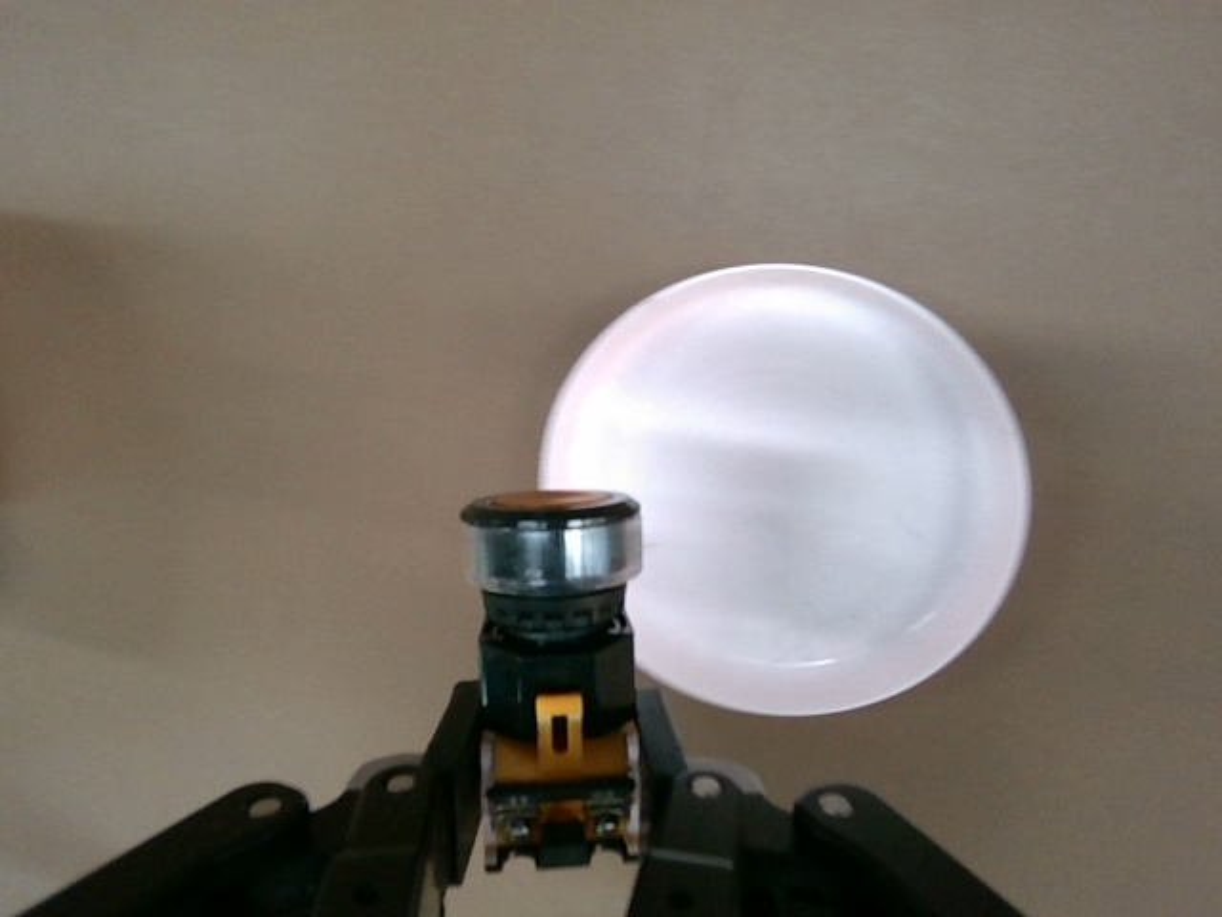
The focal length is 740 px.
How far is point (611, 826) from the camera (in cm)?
13.3
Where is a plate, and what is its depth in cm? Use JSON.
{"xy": [816, 447], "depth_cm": 29.2}
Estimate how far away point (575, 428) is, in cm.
31.3
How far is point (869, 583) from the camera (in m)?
0.30
